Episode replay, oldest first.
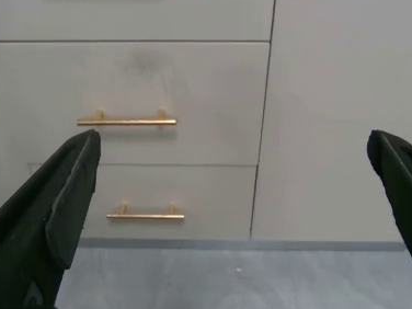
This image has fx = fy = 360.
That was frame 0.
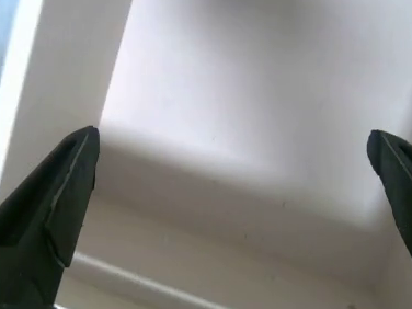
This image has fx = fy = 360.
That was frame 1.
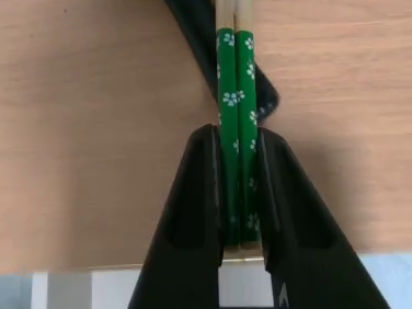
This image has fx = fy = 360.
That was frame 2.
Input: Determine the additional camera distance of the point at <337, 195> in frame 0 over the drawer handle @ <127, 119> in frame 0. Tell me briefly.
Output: 4.4 in, approximately.
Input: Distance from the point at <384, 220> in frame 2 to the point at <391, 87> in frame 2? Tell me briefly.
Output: I get 2.3 in.
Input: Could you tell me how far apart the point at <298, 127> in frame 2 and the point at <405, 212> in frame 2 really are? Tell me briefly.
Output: roughly 2.2 in
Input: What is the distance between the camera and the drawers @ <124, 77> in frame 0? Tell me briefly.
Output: Roughly 19.3 in.
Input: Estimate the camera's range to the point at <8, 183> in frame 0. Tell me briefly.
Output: The camera is 25.3 in from the point at <8, 183> in frame 0.
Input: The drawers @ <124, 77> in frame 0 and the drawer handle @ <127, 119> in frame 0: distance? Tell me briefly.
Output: Somewhere around 2.6 in.
